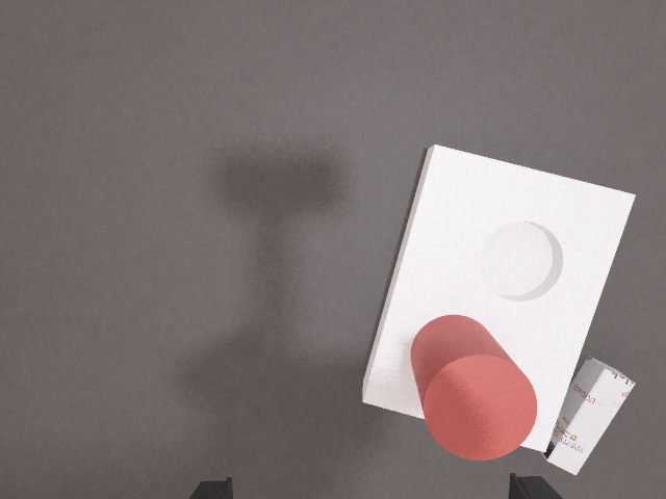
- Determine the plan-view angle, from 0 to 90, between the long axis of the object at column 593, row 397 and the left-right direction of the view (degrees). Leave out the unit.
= 64
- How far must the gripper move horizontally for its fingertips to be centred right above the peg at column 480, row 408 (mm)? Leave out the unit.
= 52
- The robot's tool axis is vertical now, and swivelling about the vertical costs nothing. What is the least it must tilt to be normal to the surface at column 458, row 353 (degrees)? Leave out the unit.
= 89
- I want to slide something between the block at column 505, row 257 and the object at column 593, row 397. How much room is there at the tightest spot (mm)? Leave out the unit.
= 8
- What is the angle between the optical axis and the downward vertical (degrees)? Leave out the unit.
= 9
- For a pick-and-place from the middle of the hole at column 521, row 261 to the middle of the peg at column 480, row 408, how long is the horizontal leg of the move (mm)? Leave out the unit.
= 65
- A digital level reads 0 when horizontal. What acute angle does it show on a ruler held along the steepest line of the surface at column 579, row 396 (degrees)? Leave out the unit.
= 90
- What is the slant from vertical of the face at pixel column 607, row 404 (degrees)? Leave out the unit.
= 90
